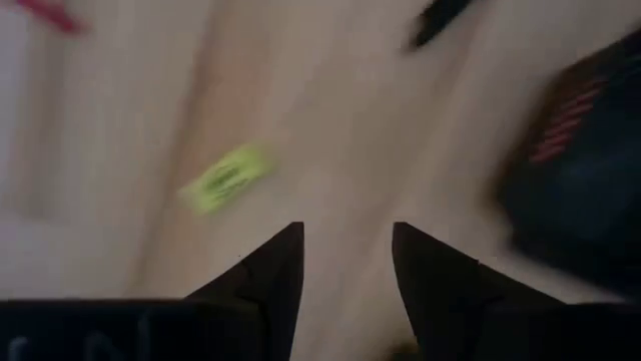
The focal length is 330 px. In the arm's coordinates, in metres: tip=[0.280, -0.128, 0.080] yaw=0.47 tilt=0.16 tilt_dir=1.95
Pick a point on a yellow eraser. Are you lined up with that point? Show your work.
Yellow eraser: pixel (225, 179)
Where the gripper would land: (337, 185)
Gap right in the picture ≈ -0.068 m
Gap up in the picture ≈ 0.005 m
Picture right, in the arm's axes = (cos(yaw), sin(yaw)) = (cos(0.47), sin(0.47)) = (0.892, 0.453)
Picture up, in the arm's axes = (-sin(yaw), cos(yaw)) = (-0.453, 0.892)
Move = gap right * picture right + gap up * picture up = -0.068 * (0.892, 0.453) + 0.005 * (-0.453, 0.892) = (-0.063, -0.026) m
Target = tip + move = (0.280, -0.128) + (-0.063, -0.026) = (0.217, -0.154) m
Length of the move = sqrt((-0.063)^2 + (-0.026)^2) = 0.068 m
Lined up (within 0.02 m)? 0.068 >= 0.02, so no
